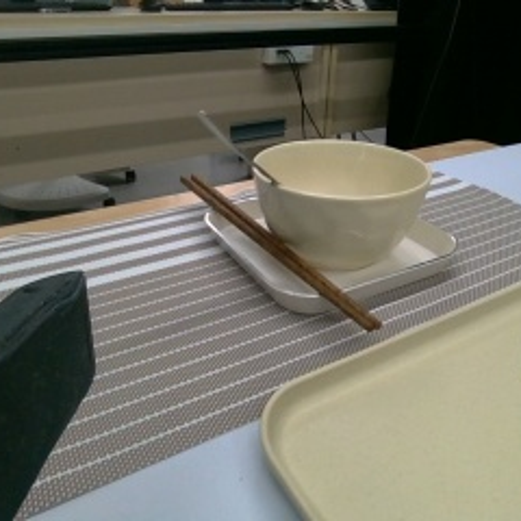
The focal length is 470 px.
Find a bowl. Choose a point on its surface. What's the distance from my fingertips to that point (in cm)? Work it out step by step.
Where the fingertips would meet: pixel (299, 291), depth ≈ 11.4 cm
Bowl: pixel (339, 209), depth ≈ 27.7 cm
Forward = object depth − fingertip depth = 27.7 − 11.4 = 16.3 cm
Right of the fingertips ≈ 3.7 cm
Down from the fingertips ≈ -3.7 cm
Distance = √(forward² + right² + down²) = √(16.3² + 3.7² + (-3.7)²) = 17.1 cm
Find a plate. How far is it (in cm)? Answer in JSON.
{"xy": [378, 281], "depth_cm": 29.7}
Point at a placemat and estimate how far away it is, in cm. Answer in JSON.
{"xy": [202, 346], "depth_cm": 26.3}
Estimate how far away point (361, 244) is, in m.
0.298
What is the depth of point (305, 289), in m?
0.308
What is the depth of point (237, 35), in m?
1.125
